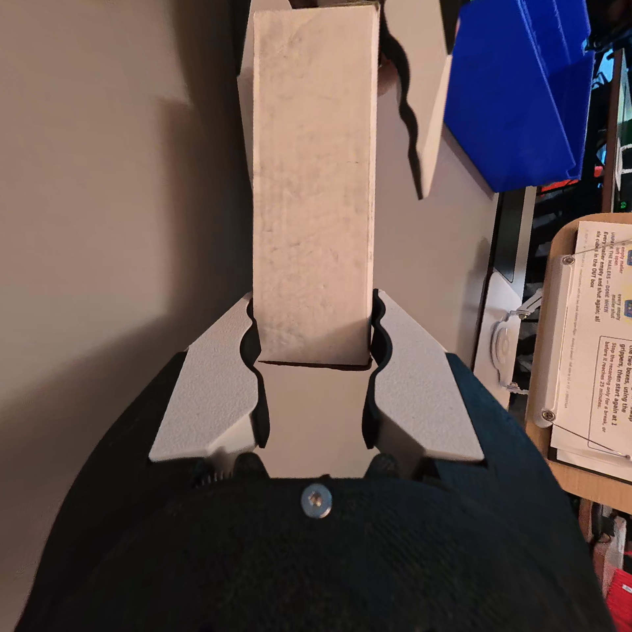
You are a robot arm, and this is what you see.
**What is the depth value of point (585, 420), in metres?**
0.298 m

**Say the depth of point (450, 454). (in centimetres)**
6.1 cm

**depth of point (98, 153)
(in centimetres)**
14.1 cm

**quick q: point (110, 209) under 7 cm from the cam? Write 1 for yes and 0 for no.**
0

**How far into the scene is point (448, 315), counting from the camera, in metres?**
0.368 m

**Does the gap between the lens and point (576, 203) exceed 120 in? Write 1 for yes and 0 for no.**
0

